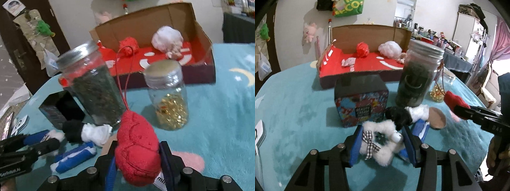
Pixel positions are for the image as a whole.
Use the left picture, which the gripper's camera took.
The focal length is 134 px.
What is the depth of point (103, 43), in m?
0.462
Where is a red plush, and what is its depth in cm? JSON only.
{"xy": [137, 150], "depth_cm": 9.9}
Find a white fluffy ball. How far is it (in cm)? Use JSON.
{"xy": [167, 38], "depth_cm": 31.8}
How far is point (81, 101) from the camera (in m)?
0.162
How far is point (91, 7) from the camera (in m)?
1.056
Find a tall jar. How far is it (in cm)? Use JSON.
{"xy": [94, 85], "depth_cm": 14.9}
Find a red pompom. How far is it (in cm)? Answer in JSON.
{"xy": [129, 44], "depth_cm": 38.4}
